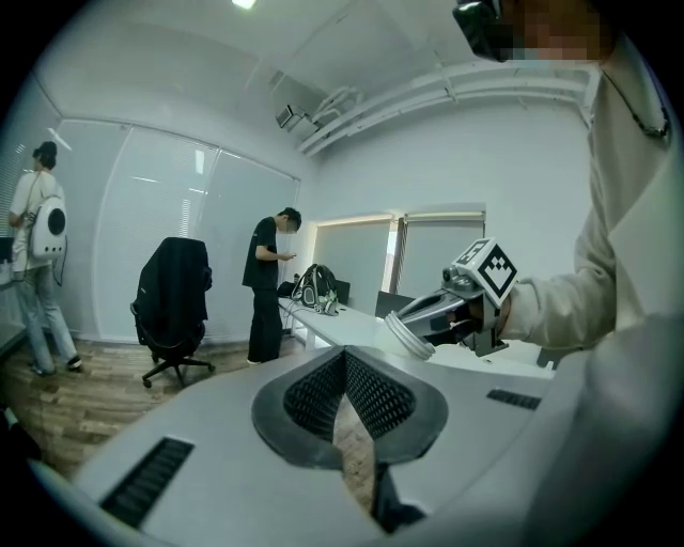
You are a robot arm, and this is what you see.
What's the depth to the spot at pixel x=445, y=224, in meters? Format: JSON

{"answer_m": 1.210}

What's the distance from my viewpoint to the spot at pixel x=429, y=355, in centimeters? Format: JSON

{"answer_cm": 15.0}

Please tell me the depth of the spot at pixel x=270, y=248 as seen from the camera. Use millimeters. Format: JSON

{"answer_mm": 1297}

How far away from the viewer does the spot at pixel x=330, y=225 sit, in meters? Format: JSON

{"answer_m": 2.139}

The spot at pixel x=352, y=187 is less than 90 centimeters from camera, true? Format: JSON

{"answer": false}

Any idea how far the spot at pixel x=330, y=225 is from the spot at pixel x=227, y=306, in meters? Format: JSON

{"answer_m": 1.665}

